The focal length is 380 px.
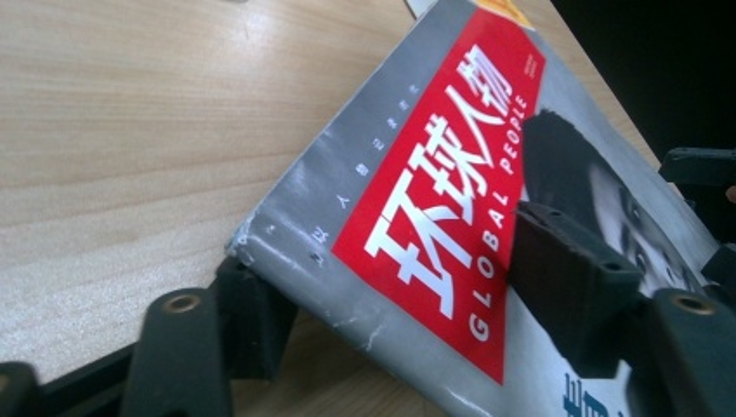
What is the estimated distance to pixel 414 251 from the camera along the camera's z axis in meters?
0.084

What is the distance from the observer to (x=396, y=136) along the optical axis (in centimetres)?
9.8

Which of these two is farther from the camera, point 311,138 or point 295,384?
point 311,138

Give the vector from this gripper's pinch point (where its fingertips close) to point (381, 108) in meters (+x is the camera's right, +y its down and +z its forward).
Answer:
(-0.006, -0.034, -0.013)

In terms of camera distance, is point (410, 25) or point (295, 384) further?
point (410, 25)

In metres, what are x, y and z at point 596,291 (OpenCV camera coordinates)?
(0.042, 0.015, 0.068)

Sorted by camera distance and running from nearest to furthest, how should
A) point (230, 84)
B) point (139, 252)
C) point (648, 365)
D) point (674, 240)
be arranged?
point (648, 365) < point (139, 252) < point (230, 84) < point (674, 240)

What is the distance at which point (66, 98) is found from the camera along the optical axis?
0.384ft

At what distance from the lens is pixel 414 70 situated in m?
0.128

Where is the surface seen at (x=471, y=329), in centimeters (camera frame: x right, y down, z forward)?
(2.3, 2.7, 8.3)

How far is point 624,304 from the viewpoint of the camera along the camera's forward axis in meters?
0.068

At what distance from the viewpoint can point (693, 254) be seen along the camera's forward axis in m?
0.211

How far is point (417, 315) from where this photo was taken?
77 mm

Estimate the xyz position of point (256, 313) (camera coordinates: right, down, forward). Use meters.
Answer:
(-0.021, 0.019, 0.070)

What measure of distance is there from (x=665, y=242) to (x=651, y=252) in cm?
2.4

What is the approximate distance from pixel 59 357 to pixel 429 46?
0.498ft

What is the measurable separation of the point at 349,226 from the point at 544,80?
0.563 ft

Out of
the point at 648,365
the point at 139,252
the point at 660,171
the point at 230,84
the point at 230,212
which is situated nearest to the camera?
the point at 648,365

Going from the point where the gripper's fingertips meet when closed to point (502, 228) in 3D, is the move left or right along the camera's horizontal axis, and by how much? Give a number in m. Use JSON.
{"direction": "right", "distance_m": 0.029}

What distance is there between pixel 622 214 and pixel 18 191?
23.2 cm

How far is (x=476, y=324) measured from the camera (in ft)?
0.279

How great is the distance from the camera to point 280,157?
0.153 m

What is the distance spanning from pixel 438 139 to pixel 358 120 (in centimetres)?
2.9

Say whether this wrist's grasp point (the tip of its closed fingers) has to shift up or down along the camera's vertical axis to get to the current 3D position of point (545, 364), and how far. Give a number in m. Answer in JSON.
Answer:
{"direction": "down", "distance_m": 0.030}

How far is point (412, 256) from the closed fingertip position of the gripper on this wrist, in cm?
3.0

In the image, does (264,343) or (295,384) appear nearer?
(264,343)

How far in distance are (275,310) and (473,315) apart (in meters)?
0.044
